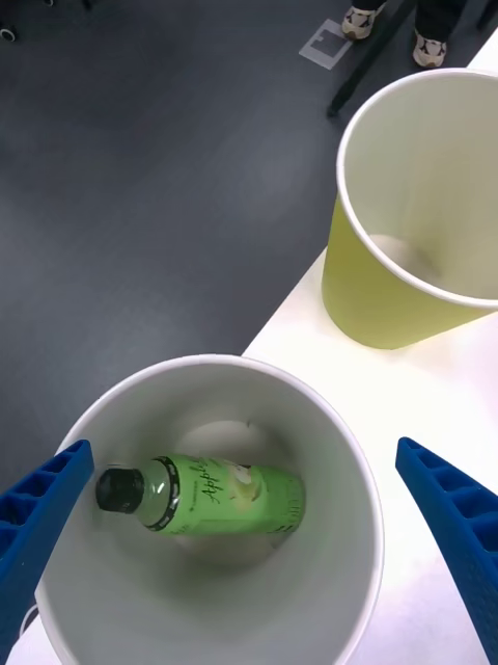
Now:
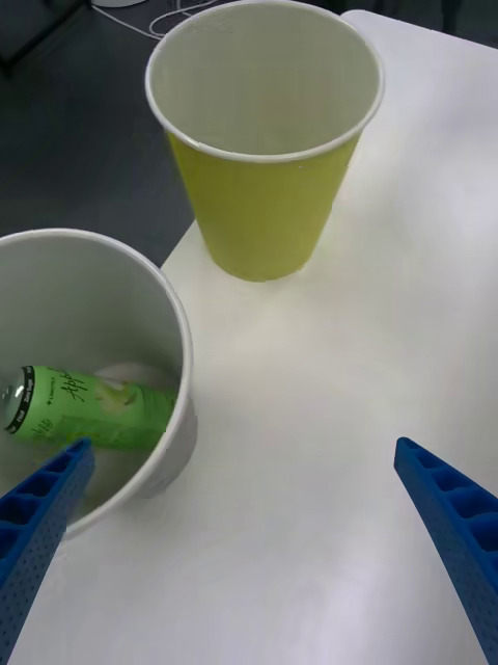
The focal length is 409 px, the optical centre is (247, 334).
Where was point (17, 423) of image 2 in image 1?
[159, 526]
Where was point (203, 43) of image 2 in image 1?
[400, 105]
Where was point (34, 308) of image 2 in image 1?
[179, 397]
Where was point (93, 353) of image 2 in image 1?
[207, 413]
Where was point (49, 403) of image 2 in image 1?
[191, 510]
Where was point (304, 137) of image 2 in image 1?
[468, 208]
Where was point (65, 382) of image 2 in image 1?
[205, 484]
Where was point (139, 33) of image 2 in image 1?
out of view
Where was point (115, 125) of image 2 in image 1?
[195, 70]
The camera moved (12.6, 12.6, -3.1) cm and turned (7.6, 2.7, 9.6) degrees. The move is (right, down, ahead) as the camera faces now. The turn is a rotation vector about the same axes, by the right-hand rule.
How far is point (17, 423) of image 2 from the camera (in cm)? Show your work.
Same point in image 1: (159, 526)
Lens distortion: small
With the camera's turn undone = (159, 526) rotated by (-7.6, -2.7, -9.6) degrees = (172, 614)
Disparity in y = 614 − 423 = 191 px
Pixels from centre = 614 − 334 = 280 px
Depth = (focal length × move down − pixels from centre × move ahead) / disparity = (409 × 12.6 − 280 × (-3.1)) / 191 = (5153.4 − (-868)) / 191 = 6021.4 / 191 = 31.5 cm
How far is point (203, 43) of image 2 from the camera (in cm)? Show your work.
Same point in image 1: (400, 105)
Lens distortion: small
With the camera's turn undone = (400, 105) rotated by (-7.6, -2.7, -9.6) degrees = (337, 156)
Disparity in x = 337 − 203 = 134 px
Pixels from centre = 337 − 247 = 90 px
Depth = (focal length × move right − pixels from centre × move ahead) / disparity = (409 × 12.6 − 90 × (-3.1)) / 134 = (5153.4 − (-279)) / 134 = 5432.4 / 134 = 40.5 cm
